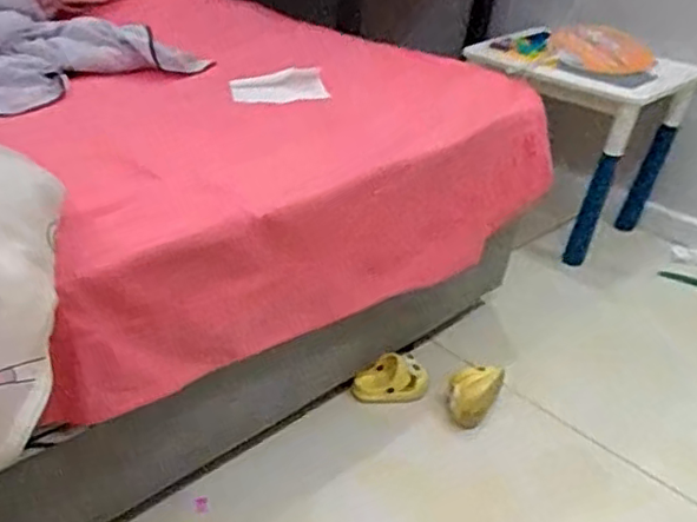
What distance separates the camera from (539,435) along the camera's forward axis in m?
1.219

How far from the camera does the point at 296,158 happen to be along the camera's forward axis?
3.886 ft

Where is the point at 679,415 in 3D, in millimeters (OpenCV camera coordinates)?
(586, 283, 1322)

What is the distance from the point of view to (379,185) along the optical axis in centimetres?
102.4

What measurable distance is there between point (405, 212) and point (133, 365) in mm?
483

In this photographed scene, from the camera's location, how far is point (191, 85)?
127.2 centimetres

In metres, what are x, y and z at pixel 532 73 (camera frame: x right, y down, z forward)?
(0.366, -0.374, 1.569)

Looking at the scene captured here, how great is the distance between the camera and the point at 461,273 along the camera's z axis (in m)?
1.225

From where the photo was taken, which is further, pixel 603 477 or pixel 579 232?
pixel 579 232

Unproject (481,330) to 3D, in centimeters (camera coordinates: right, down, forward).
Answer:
(26.8, 14.8, 147.9)

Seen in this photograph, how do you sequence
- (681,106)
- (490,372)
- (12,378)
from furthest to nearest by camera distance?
(681,106), (490,372), (12,378)

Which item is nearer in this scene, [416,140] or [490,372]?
[416,140]

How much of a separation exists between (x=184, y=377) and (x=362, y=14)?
1600mm

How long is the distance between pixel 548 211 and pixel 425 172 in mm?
844

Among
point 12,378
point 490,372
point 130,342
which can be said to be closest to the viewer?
point 12,378

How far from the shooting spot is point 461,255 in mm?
1178

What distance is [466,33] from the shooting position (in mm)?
2341

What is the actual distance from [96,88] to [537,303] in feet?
3.232

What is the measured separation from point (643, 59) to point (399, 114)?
0.816m

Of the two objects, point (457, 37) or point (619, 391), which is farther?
point (457, 37)

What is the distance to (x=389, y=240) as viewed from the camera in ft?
3.545

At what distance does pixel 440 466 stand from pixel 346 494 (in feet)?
0.568

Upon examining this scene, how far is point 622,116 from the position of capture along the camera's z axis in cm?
158.4
